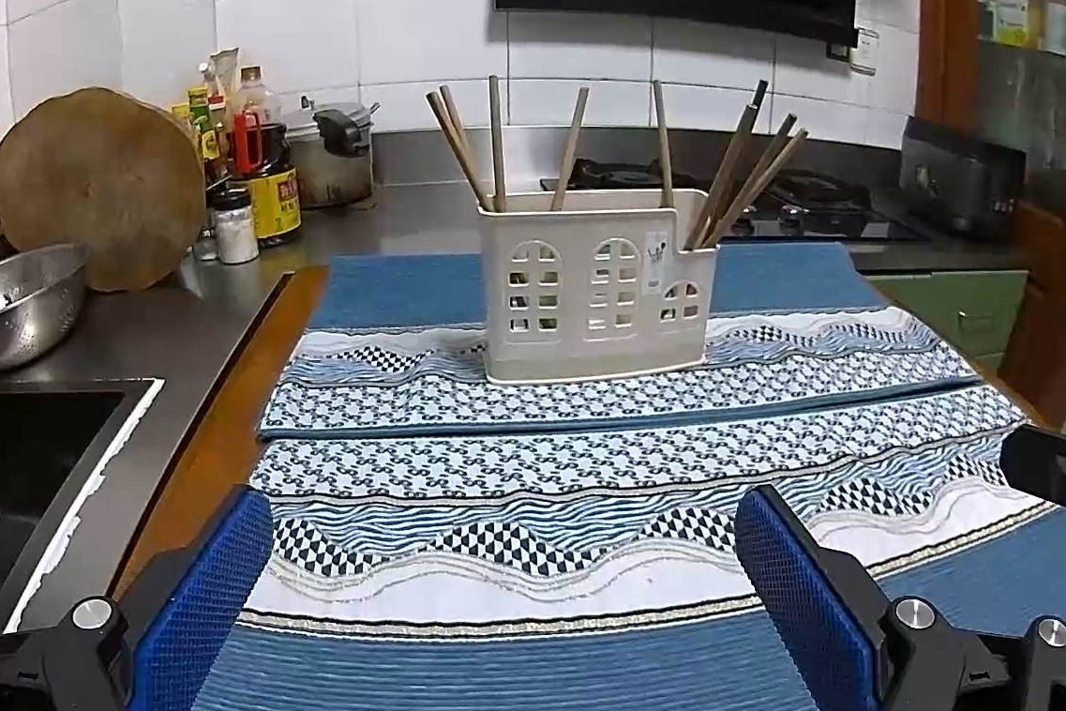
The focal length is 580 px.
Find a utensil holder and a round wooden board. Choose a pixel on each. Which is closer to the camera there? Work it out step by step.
Utensil holder: at (598, 290), depth ≈ 43.9 cm
Round wooden board: at (98, 171), depth ≈ 64.2 cm
Comparison: 43.9 < 64.2
Answer: utensil holder
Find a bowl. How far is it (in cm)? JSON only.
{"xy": [46, 298], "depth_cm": 52.8}
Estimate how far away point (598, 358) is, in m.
0.468
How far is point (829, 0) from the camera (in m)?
1.066
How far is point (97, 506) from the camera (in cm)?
34.7
